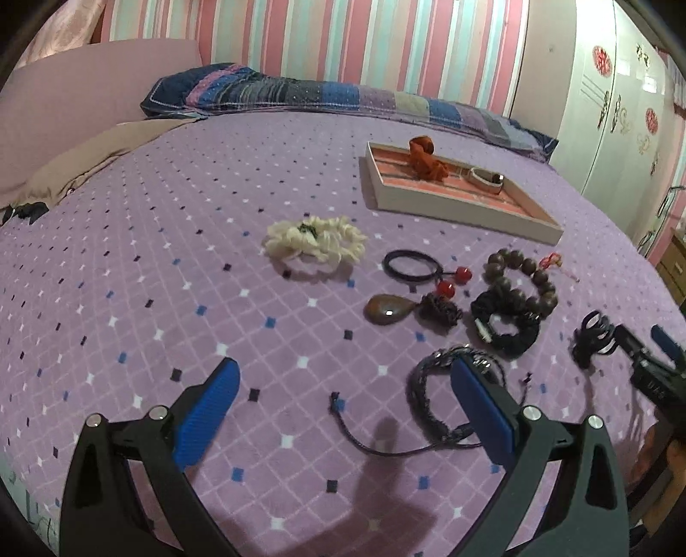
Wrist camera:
Question: Looking at this photo, is the spot at pixel column 512, row 221 or the spot at pixel column 416, row 344 farther from where the picture was taken?
[A] the spot at pixel column 512, row 221
[B] the spot at pixel column 416, row 344
Answer: A

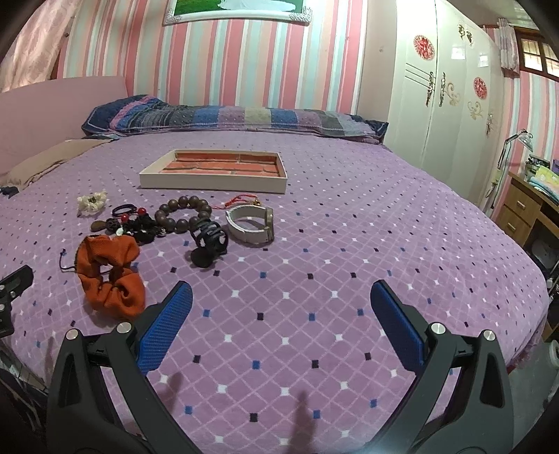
Question: Looking at this photo, is the shallow tray seen at column 213, row 181 or the spot at pixel column 432, row 184 farther from where the picture was taken?
[A] the shallow tray seen at column 213, row 181
[B] the spot at pixel column 432, row 184
Answer: B

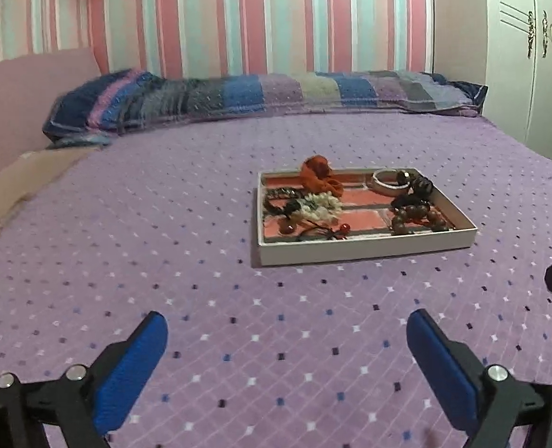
Question: Looking at this photo, is the orange scrunchie seen at column 318, row 173 or the shallow white tray seen at column 360, row 248 farther from where the picture was taken?
[A] the shallow white tray
[B] the orange scrunchie
Answer: B

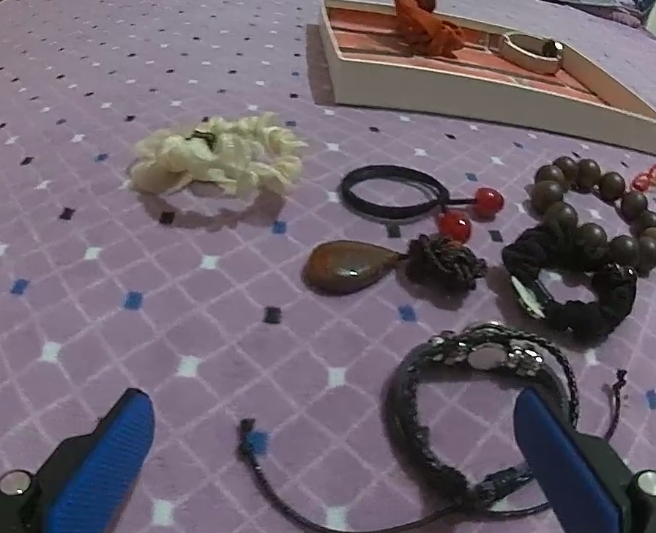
Question: Looking at this photo, is the spot at pixel column 65, row 479 or the spot at pixel column 146, row 262 farther from where the picture was taken?
[A] the spot at pixel column 65, row 479
[B] the spot at pixel column 146, row 262
Answer: B

